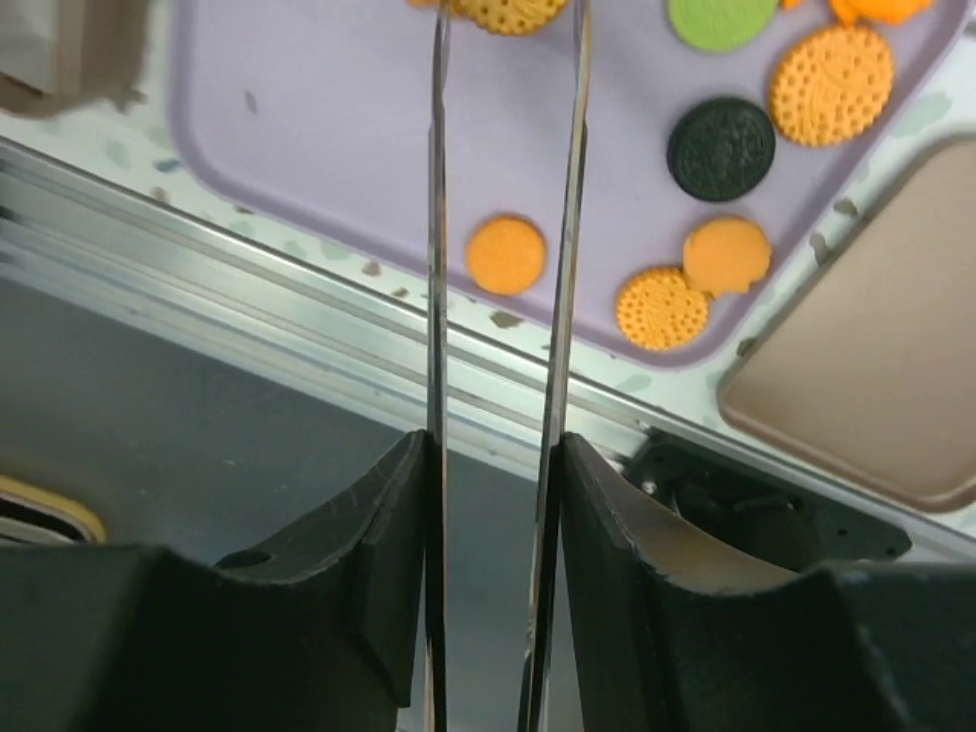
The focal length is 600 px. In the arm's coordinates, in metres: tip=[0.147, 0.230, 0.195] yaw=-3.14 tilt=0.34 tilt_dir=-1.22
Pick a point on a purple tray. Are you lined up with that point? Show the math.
Purple tray: at (299, 99)
Spot straight below the gripper: (541, 218)
Offset right in the picture ≈ -0.117 m
Offset up in the picture ≈ 0.054 m
Picture right, in the arm's axes = (cos(yaw), sin(yaw)) = (cos(-3.14), sin(-3.14)) = (-1.000, -0.002)
Picture up, in the arm's axes = (-sin(yaw), cos(yaw)) = (0.002, -1.000)
Move = offset right · picture right + offset up · picture up = -0.117 · (-1.000, -0.002) + 0.054 · (0.002, -1.000) = (0.117, -0.054) m
Goal = tip + move = (0.147, 0.230) + (0.117, -0.054) = (0.264, 0.176) m
Length of the move = √(0.117² + (-0.054)²) = 0.129 m
Lined up (within 0.02 m)? 0.129 ≥ 0.02, so no
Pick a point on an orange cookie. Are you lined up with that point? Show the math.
Orange cookie: at (834, 77)
Spot straight below the gripper: (541, 218)
Offset right in the picture ≈ 0.120 m
Offset up in the picture ≈ 0.069 m
Picture right, in the arm's axes = (cos(yaw), sin(yaw)) = (cos(-3.14), sin(-3.14)) = (-1.000, -0.002)
Picture up, in the arm's axes = (-sin(yaw), cos(yaw)) = (0.002, -1.000)
Move = offset right · picture right + offset up · picture up = 0.120 · (-1.000, -0.002) + 0.069 · (0.002, -1.000) = (-0.120, -0.069) m
Goal = tip + move = (0.147, 0.230) + (-0.120, -0.069) = (0.027, 0.161) m
Length of the move = √((-0.120)² + (-0.069)²) = 0.138 m
Lined up (within 0.02 m)? 0.138 ≥ 0.02, so no
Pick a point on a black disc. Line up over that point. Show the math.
Black disc: at (723, 144)
Spot straight below the gripper: (541, 218)
Offset right in the picture ≈ 0.080 m
Offset up in the picture ≈ 0.041 m
Picture right, in the arm's axes = (cos(yaw), sin(yaw)) = (cos(-3.14), sin(-3.14)) = (-1.000, -0.002)
Picture up, in the arm's axes = (-sin(yaw), cos(yaw)) = (0.002, -1.000)
Move = offset right · picture right + offset up · picture up = 0.080 · (-1.000, -0.002) + 0.041 · (0.002, -1.000) = (-0.080, -0.041) m
Goal = tip + move = (0.147, 0.230) + (-0.080, -0.041) = (0.067, 0.189) m
Length of the move = √((-0.080)² + (-0.041)²) = 0.090 m
Lined up before moving (within 0.02 m)? 0.090 ≥ 0.02, so no
